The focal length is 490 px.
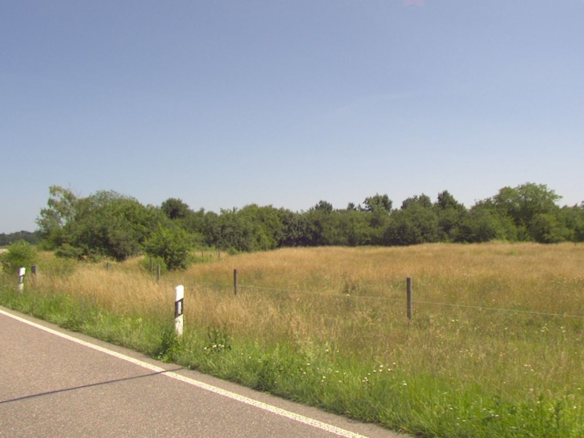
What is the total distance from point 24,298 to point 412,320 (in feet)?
34.0

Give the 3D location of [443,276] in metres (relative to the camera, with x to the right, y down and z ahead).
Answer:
(6.34, 2.35, 20.60)

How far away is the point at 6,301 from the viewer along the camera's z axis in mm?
12887

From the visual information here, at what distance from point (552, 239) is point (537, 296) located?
213ft

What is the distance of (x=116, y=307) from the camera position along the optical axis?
11960 millimetres

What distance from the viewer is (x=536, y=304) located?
14.4 metres

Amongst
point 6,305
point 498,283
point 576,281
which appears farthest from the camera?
point 498,283

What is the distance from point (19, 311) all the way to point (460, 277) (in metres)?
17.5

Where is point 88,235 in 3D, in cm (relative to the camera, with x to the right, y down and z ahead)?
(-2078, 168, 5045)

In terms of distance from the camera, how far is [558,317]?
13.2 m

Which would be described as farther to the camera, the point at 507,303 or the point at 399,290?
the point at 399,290

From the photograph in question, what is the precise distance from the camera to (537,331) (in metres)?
12.1

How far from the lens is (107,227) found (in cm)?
5024

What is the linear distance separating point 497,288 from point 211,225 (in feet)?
175

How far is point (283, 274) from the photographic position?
26.9 metres

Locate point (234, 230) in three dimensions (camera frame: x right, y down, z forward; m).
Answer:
(-7.79, 1.61, 67.31)

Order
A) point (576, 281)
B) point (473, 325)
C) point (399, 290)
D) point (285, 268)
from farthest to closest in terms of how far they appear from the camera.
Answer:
point (285, 268), point (399, 290), point (576, 281), point (473, 325)

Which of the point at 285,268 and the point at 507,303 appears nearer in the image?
the point at 507,303

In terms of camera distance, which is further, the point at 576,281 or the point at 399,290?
the point at 399,290

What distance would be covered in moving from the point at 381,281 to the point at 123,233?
35663mm

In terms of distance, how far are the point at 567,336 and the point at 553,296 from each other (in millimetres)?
5697

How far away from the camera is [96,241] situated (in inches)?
1994

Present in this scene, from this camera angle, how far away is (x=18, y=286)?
13494 mm
